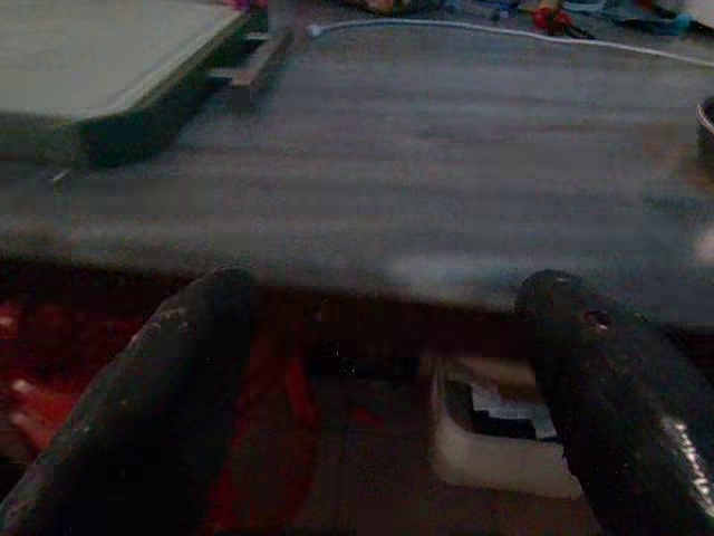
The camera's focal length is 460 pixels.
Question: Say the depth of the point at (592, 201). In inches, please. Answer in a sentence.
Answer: The point at (592, 201) has a depth from the camera of 7.8 in.

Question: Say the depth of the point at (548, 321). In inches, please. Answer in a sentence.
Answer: The point at (548, 321) has a depth from the camera of 3.4 in.

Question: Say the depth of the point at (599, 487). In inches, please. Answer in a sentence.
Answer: The point at (599, 487) has a depth from the camera of 2.6 in.

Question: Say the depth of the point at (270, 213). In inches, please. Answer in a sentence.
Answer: The point at (270, 213) has a depth from the camera of 6.7 in.

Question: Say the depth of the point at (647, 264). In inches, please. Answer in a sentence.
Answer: The point at (647, 264) has a depth from the camera of 6.6 in.

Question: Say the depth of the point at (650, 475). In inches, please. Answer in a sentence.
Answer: The point at (650, 475) has a depth from the camera of 2.2 in.

